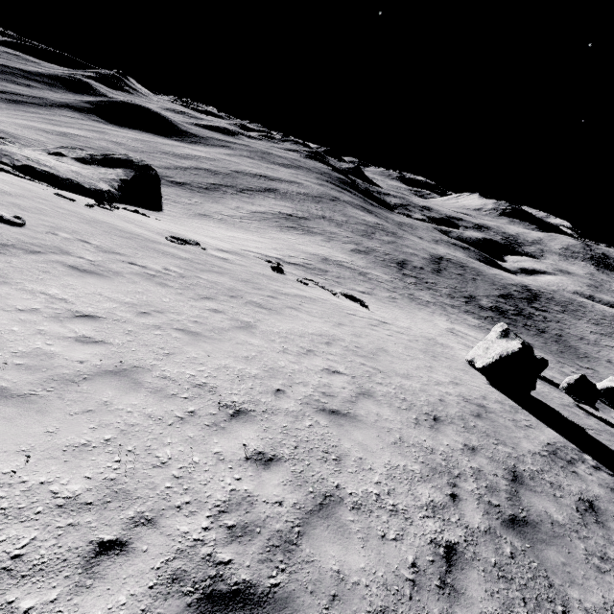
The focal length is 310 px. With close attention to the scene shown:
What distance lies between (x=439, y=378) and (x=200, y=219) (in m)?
38.4

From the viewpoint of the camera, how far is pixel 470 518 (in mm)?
5738

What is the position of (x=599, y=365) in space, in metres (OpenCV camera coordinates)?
(38.18, 7.59, 40.12)

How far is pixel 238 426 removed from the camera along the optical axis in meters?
5.48

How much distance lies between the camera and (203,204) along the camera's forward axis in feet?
173

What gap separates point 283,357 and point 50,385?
517cm

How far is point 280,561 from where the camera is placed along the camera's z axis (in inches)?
147

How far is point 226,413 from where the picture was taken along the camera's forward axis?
5.67 meters

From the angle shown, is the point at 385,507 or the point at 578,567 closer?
the point at 385,507

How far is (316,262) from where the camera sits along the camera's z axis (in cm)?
3222

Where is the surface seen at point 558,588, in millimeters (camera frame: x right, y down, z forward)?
(4255, 4758, 5188)

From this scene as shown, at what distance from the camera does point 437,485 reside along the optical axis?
6.22 metres

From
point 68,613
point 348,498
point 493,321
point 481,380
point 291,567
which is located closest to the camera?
point 68,613

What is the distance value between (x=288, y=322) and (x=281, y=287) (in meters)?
5.48

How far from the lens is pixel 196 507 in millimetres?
3887

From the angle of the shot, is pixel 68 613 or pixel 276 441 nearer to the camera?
pixel 68 613

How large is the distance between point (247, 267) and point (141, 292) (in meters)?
9.91

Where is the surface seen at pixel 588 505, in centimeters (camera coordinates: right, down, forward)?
(712, 501, 776)

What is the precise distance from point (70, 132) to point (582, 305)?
4902 inches

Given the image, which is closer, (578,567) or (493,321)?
(578,567)

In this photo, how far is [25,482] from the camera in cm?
325

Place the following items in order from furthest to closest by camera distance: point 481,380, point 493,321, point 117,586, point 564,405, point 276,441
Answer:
point 493,321, point 564,405, point 481,380, point 276,441, point 117,586

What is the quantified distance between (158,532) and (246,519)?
1.09 m
